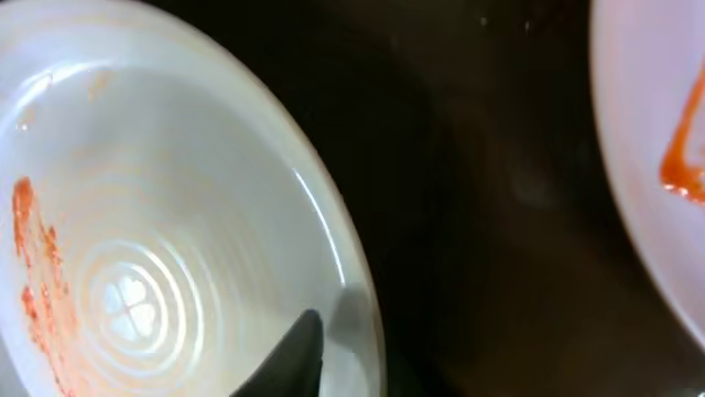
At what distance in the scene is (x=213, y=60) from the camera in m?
0.10

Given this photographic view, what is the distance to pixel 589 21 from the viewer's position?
83 mm

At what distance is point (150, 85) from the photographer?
105 millimetres

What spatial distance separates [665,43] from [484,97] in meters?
0.04

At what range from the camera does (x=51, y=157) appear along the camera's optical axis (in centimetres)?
11.9

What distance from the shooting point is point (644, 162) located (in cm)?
7.3

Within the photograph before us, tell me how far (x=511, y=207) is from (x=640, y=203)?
0.085 ft

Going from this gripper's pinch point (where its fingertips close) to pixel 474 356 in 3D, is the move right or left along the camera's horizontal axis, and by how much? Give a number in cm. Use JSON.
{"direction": "right", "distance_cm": 3.4}

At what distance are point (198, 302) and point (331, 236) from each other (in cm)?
5.0

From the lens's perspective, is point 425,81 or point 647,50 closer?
point 647,50

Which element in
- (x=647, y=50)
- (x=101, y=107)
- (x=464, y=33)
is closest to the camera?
(x=647, y=50)

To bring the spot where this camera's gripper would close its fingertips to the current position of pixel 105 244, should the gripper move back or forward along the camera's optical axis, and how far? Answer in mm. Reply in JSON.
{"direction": "forward", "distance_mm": 23}

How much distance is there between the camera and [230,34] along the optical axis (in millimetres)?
110

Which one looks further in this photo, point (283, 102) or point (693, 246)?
point (283, 102)

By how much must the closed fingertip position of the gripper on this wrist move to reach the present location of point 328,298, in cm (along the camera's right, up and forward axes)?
(-0.5, 0.7, 0.4)

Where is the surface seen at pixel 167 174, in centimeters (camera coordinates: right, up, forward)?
(-5.5, 0.7, 10.8)

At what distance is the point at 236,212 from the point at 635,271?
0.10m

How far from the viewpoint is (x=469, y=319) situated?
97 mm

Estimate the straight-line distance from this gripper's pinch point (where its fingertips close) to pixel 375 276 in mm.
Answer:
17

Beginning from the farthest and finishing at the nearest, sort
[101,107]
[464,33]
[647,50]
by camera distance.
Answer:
[101,107], [464,33], [647,50]

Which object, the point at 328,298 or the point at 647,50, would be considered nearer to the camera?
the point at 647,50

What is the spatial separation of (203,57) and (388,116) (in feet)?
0.18

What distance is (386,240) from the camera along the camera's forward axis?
0.333ft

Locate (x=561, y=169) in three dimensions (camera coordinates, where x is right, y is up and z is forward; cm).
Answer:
(5.2, 0.7, 8.7)

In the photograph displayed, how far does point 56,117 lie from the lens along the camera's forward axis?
0.12 meters

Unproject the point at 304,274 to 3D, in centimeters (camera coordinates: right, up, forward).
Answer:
(-1.2, -2.1, 10.0)

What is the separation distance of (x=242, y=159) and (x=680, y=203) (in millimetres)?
102
